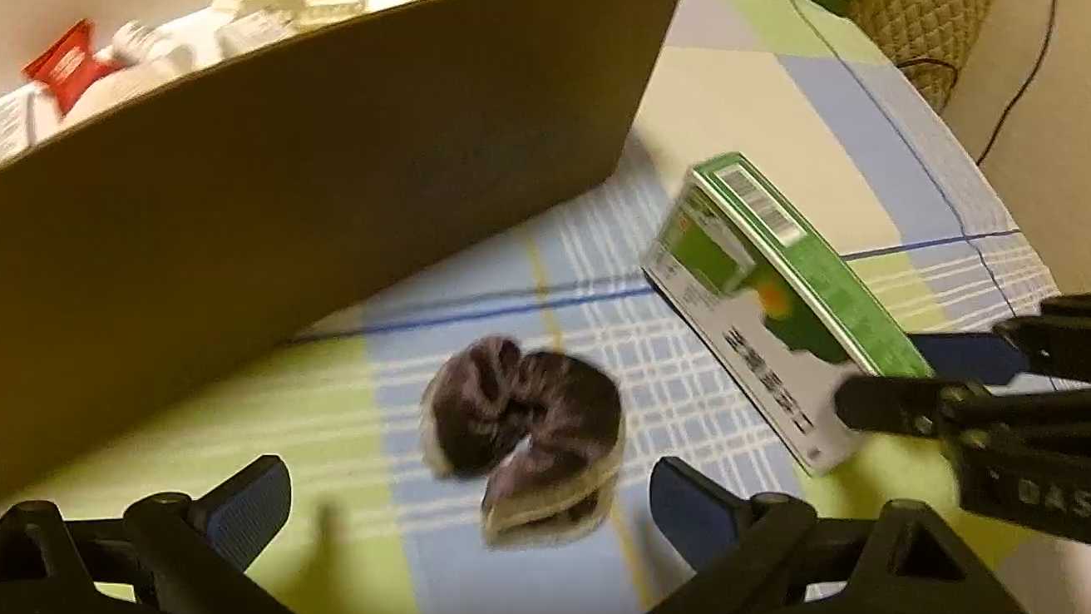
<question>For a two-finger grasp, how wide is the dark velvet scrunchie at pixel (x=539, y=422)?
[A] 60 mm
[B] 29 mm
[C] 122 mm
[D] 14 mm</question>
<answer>A</answer>
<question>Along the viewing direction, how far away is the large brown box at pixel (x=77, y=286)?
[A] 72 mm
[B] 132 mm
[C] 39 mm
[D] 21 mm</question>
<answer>B</answer>
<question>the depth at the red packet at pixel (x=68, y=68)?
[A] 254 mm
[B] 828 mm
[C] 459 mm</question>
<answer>A</answer>
